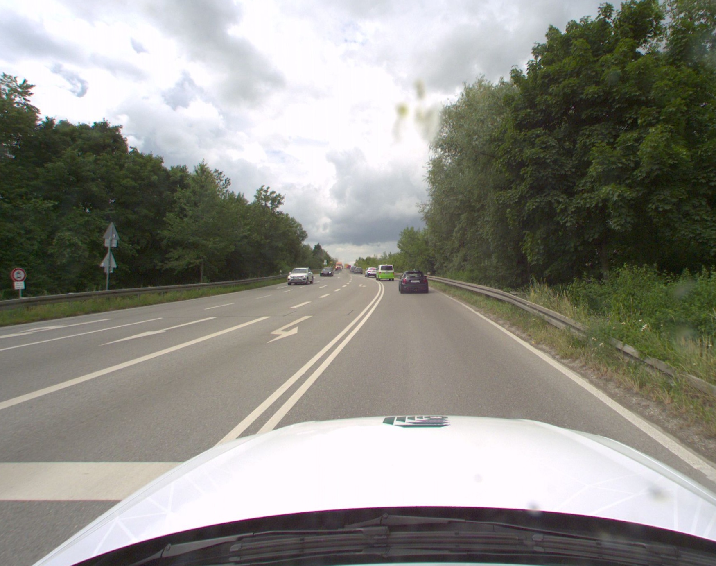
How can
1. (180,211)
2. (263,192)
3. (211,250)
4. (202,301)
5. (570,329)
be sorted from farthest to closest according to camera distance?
(263,192), (180,211), (211,250), (202,301), (570,329)

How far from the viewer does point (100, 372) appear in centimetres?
675

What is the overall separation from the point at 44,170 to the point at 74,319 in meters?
23.0

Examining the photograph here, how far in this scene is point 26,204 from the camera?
27.7 metres

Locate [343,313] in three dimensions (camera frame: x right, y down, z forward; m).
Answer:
(-0.41, 1.05, 14.24)

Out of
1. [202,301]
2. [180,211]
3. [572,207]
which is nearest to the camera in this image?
[572,207]

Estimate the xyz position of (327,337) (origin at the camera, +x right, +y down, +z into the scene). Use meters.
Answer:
(-0.61, 1.20, 9.24)

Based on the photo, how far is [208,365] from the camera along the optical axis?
6.88 m

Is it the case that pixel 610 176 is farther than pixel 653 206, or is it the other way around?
pixel 610 176

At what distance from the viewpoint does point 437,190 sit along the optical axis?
26793 mm

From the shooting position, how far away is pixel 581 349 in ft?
19.6

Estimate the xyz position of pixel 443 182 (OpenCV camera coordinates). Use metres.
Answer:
(5.15, -5.82, 22.66)

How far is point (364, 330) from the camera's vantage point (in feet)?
33.1

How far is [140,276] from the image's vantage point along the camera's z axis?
120ft

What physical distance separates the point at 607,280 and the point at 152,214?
33353 millimetres

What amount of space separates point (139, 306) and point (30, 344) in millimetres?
10330

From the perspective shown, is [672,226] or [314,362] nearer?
[314,362]

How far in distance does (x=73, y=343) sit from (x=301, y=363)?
612cm

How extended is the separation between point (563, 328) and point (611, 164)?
5699mm

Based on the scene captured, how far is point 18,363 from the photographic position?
789 centimetres

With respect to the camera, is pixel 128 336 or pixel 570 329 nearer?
pixel 570 329

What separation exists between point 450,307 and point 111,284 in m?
29.4

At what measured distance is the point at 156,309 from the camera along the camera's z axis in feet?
62.1
